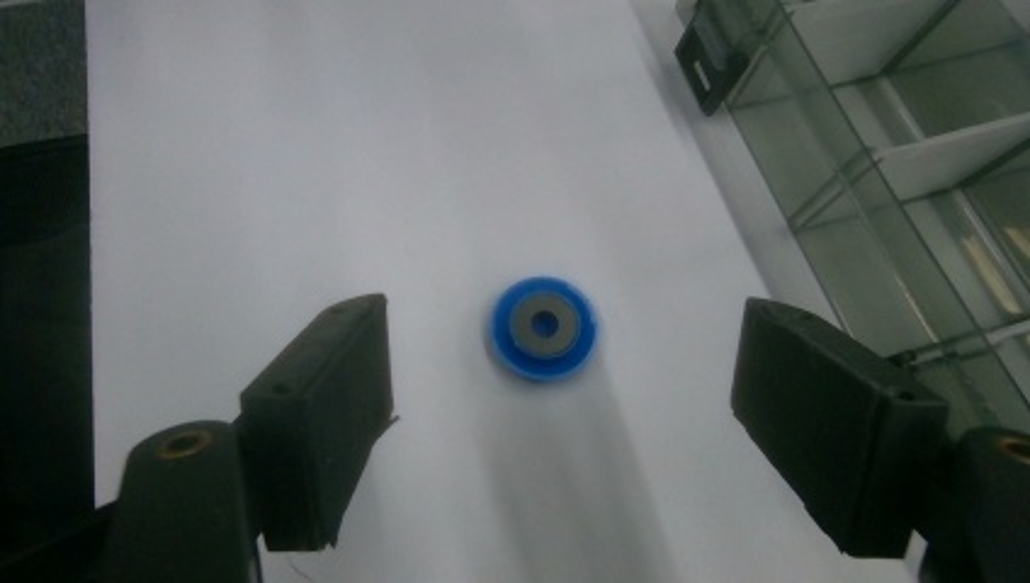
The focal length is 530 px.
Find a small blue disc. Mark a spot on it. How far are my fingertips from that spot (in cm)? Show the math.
Where the fingertips would meet: pixel (555, 322), depth ≈ 11.2 cm
Small blue disc: pixel (545, 321), depth ≈ 14.4 cm
Ahead = object depth - fingertip depth = 14.4 - 11.2 = 3.2 cm
Right of the fingertips ≈ 0.0 cm
Down from the fingertips ≈ 0.2 cm
Straight-line distance = √(ahead² + right² + down²) = √(3.2² + 0.0² + 0.2²) = 3.2 cm
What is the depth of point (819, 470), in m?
0.075
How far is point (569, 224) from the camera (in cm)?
16.2
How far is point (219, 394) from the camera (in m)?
0.139
